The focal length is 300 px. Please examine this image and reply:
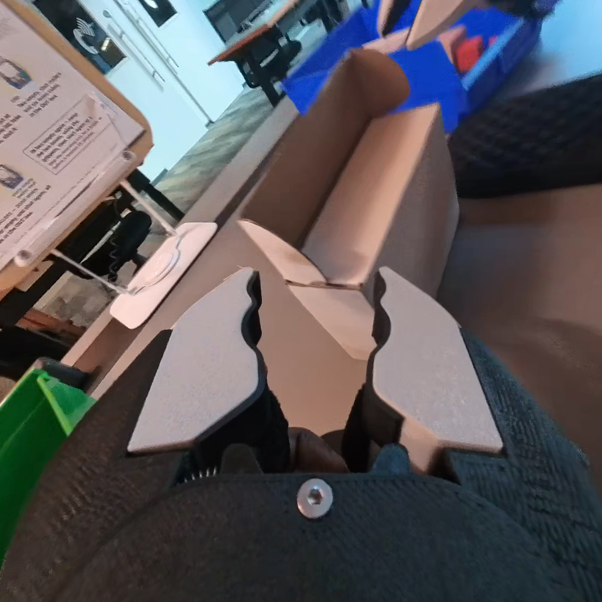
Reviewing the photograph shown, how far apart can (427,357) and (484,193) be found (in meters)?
0.246

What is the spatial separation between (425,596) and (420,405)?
0.110 ft

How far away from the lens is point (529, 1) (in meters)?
0.173

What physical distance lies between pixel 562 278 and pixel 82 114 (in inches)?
23.37

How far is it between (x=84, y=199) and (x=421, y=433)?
51.8cm

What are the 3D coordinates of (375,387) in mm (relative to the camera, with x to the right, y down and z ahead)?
(19, 21, 72)

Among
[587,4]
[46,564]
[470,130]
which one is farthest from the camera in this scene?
[587,4]

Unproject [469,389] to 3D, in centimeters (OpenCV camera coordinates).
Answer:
(4.1, 2.1, 7.0)

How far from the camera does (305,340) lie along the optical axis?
283 millimetres

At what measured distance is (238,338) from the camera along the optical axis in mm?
89

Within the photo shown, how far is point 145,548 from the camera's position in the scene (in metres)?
0.046

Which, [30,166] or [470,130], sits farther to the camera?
[30,166]

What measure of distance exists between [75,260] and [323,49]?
1616mm

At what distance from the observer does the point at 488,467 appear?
0.056m

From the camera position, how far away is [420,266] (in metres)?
0.196

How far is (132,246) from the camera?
1912 millimetres

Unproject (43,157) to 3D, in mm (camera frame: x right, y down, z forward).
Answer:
(-340, -192, 417)

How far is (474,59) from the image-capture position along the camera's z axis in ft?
1.216

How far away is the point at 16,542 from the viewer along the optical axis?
0.052 meters

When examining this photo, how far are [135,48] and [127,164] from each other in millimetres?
4967

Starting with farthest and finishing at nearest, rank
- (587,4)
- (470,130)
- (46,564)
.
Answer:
(587,4), (470,130), (46,564)
